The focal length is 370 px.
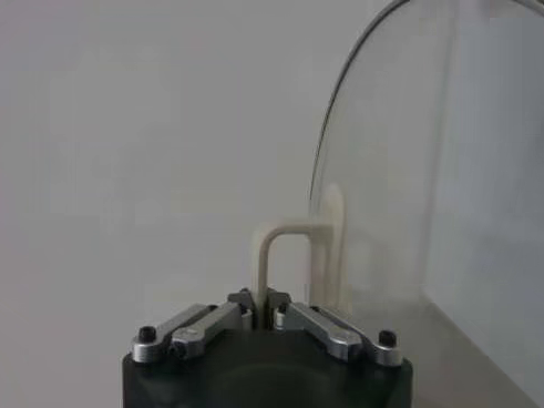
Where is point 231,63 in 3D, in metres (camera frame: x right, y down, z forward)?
(-0.063, -0.211, 0.545)

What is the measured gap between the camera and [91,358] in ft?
2.155

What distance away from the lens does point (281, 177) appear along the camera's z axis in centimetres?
59.0

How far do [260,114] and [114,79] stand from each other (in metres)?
0.233

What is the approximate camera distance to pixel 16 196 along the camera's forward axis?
0.578 meters

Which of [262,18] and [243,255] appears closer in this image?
[262,18]

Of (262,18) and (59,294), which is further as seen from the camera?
(59,294)

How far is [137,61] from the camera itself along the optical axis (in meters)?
0.539

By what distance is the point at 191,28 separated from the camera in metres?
0.531

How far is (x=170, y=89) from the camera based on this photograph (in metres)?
0.551

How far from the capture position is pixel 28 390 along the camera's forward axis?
2.194 ft

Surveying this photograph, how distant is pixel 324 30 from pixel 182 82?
0.224 m

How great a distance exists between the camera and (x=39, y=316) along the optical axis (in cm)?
63.5

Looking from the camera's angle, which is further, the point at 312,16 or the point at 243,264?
the point at 243,264

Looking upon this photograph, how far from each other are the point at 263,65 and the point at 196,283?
14.71 inches

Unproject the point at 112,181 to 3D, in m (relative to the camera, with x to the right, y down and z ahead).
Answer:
(-0.264, -0.037, 0.582)

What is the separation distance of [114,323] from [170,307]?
0.110 m

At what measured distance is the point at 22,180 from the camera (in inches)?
22.55

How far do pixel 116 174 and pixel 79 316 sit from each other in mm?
278

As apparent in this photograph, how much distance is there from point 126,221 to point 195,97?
0.774 ft

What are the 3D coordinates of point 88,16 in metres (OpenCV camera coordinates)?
(-0.274, -0.280, 0.519)
